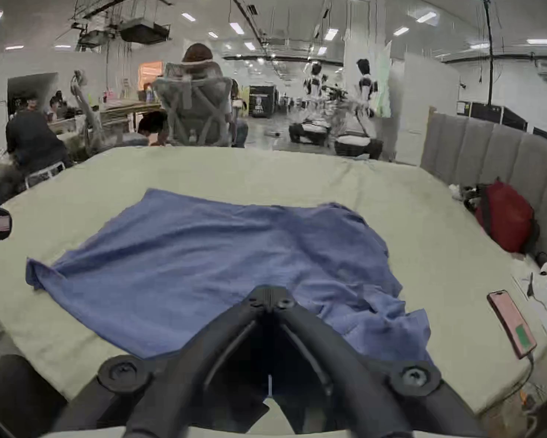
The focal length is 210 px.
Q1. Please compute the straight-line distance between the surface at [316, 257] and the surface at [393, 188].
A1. 21.0 in.

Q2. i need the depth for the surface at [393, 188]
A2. 27.5 in.

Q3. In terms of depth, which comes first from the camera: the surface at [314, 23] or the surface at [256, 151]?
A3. The surface at [256, 151].

